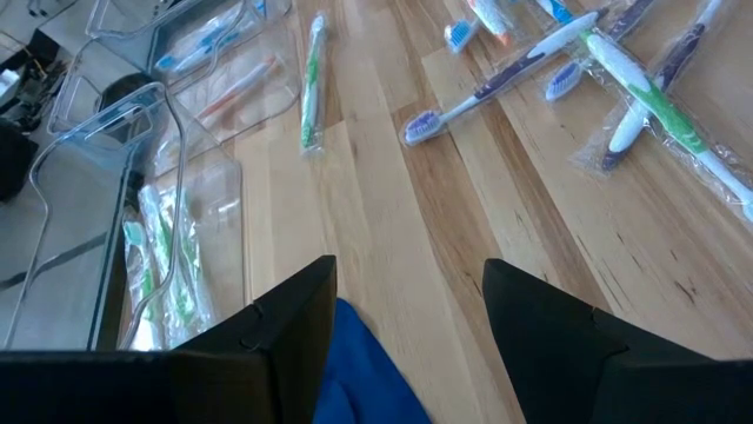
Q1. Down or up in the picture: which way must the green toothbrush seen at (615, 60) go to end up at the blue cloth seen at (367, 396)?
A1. down

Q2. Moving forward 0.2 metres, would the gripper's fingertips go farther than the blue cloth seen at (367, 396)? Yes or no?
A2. yes

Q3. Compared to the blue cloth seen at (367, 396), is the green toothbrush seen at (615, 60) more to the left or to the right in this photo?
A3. right

